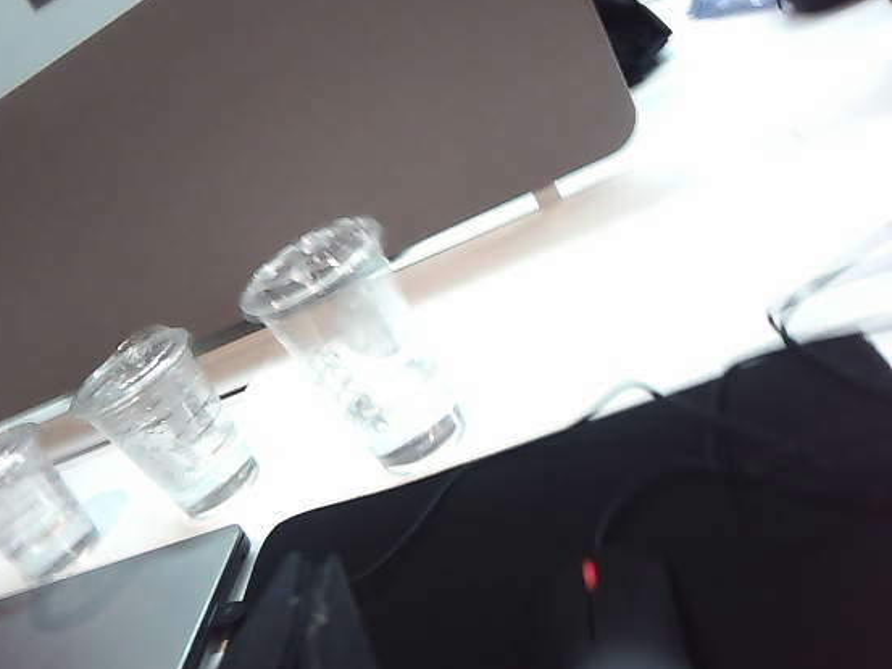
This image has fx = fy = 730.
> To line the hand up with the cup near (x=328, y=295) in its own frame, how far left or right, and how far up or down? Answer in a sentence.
You'd move 28 millimetres left and 122 millimetres down.
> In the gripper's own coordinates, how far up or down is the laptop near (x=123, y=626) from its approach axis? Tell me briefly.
314 millimetres down in the wrist view.
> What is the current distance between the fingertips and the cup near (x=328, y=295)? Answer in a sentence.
That's about 303 millimetres.
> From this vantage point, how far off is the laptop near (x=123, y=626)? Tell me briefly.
Around 441 millimetres.
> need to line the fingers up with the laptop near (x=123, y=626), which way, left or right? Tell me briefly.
Confirmed: left.
